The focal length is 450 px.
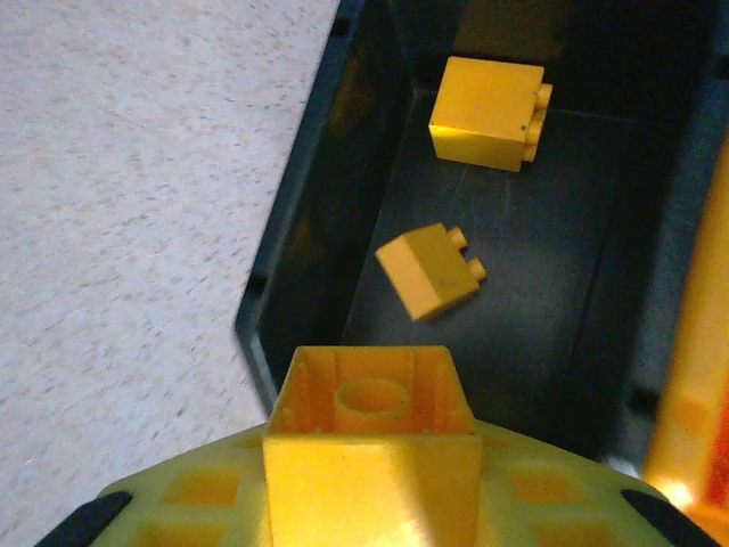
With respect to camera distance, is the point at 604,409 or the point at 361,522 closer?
the point at 361,522

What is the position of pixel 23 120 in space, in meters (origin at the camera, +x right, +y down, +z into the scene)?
(-0.230, -0.106, 0.296)

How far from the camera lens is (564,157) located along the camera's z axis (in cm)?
19.5

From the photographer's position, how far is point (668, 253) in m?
0.112

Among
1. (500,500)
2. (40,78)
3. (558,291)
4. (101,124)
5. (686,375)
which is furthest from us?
(40,78)

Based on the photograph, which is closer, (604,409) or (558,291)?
(604,409)

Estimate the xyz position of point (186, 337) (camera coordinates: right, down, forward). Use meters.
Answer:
(-0.096, 0.032, 0.237)

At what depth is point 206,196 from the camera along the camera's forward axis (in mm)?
247

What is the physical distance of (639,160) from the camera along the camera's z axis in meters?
0.164

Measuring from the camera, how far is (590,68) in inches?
6.53

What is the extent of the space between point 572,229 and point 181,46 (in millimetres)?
246

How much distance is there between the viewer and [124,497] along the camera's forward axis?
0.061m

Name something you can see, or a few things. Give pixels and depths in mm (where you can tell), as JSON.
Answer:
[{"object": "yellow brick", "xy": [370, 427]}, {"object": "black bin", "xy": [299, 228], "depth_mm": 147}]

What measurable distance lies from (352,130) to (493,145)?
5.9 cm

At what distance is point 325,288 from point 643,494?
133 millimetres

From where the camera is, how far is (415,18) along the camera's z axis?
0.168 metres

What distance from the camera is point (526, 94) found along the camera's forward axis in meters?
0.171
